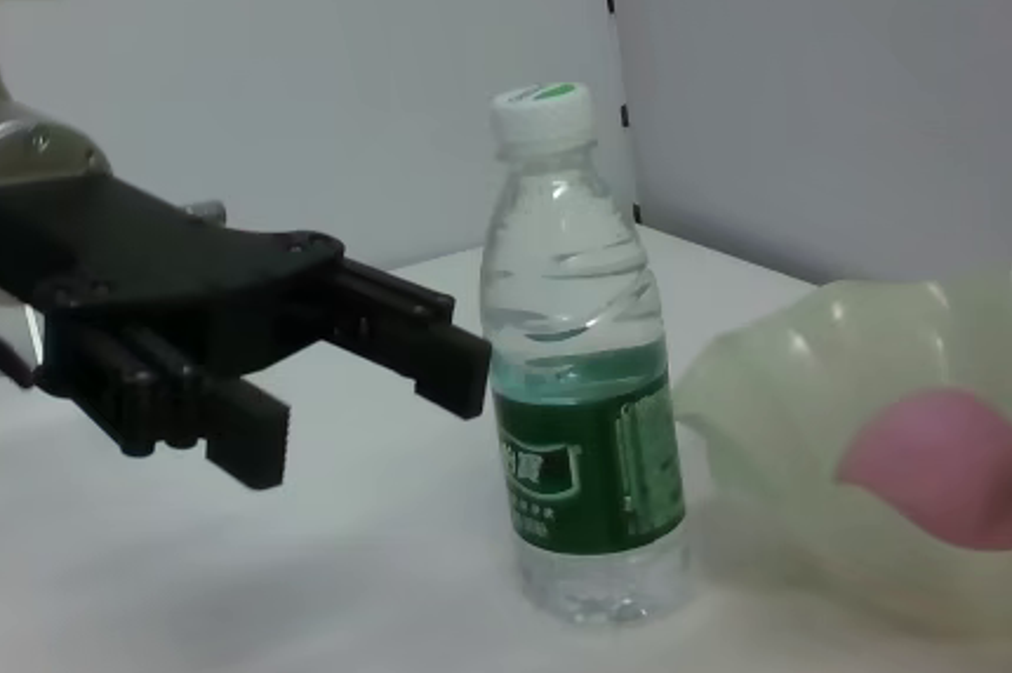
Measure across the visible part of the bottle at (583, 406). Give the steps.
Physical span ≈ 17.6 cm
Endpoints: (541, 88), (612, 618)
Span in the image = √((612 − 541)² + (618 − 88)²) = 535 px
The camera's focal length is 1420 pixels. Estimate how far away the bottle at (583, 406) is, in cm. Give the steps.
Distance = focal length × physical span ÷ span in the image = 1420 × 17.6 ÷ 535 = 46.7 cm
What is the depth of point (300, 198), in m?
0.895
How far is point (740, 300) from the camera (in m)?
0.754
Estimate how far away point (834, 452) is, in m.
0.537
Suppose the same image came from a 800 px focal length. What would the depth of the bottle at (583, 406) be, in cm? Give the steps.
Distance = focal length × physical span ÷ span in the image = 800 × 17.6 ÷ 535 = 26.3 cm
